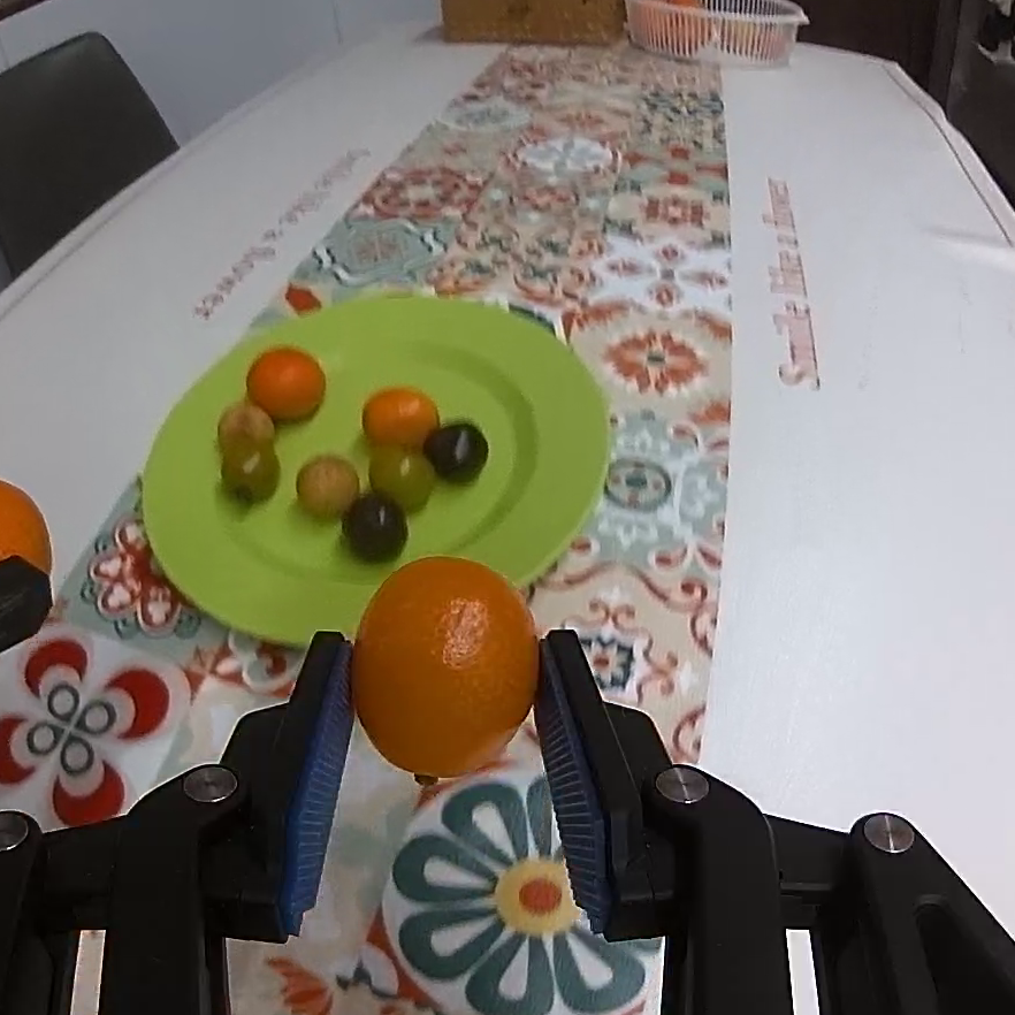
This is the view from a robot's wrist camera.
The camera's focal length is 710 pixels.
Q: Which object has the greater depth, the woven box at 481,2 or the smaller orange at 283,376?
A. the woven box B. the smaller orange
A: A.
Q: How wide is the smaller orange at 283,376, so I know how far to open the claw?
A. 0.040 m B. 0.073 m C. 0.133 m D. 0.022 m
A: A.
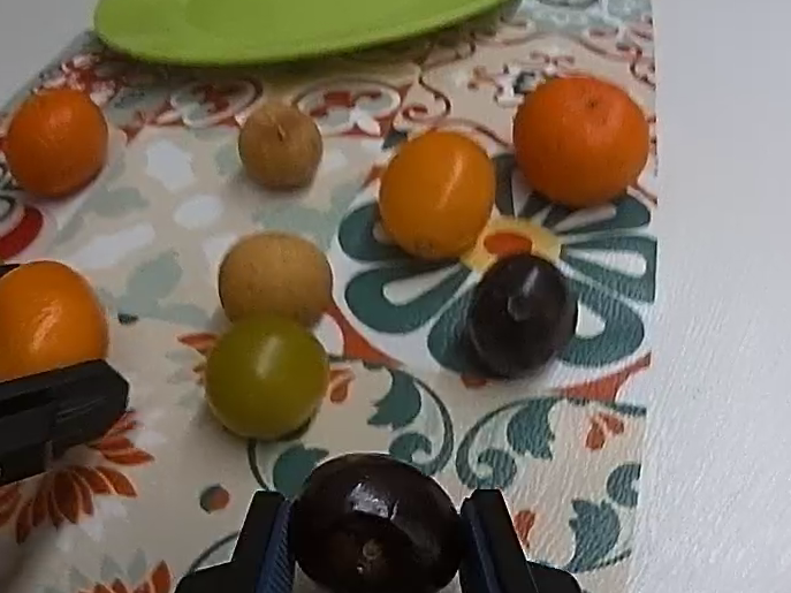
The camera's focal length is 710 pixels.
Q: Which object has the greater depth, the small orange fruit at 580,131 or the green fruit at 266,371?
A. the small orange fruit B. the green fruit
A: A.
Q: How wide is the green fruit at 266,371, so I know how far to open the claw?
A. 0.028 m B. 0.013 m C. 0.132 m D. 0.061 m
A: A.
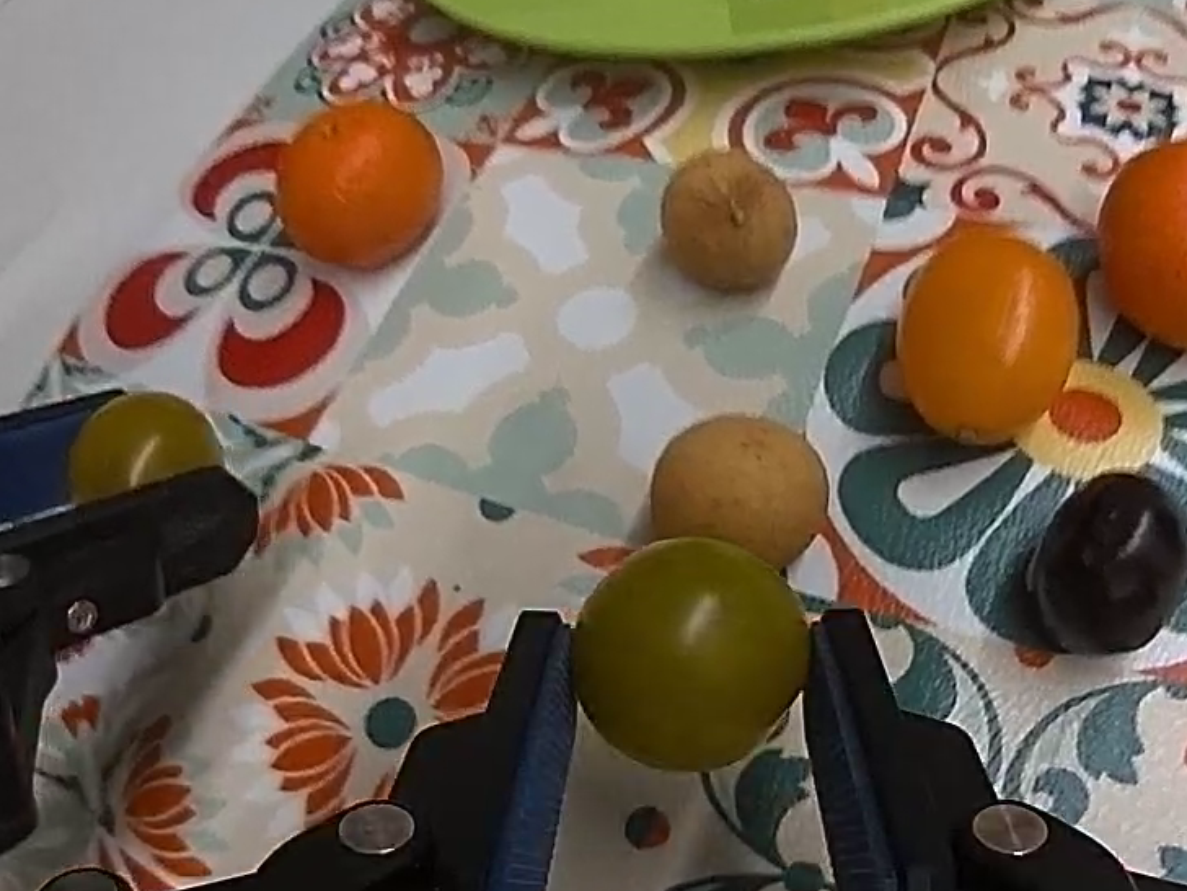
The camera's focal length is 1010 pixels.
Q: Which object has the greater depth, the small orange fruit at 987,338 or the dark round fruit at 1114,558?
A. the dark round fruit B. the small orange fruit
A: B.
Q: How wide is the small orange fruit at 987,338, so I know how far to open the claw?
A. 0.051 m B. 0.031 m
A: B.
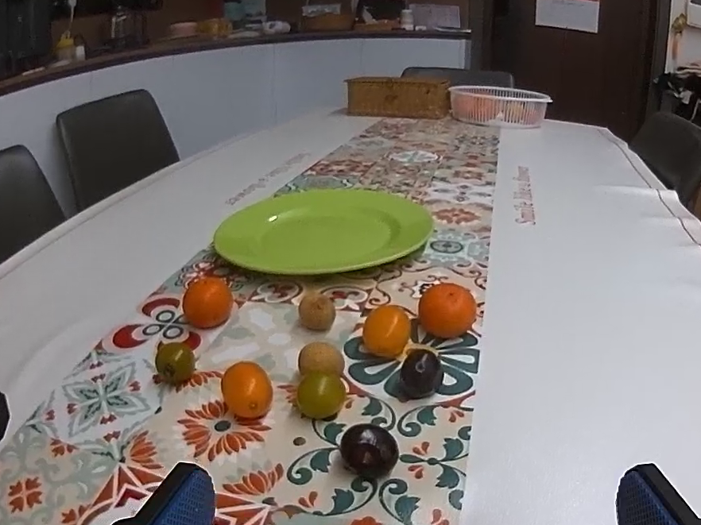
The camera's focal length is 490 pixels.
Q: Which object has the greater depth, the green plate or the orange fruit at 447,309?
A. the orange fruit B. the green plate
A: B.
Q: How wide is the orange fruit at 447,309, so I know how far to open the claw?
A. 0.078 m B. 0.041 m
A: B.
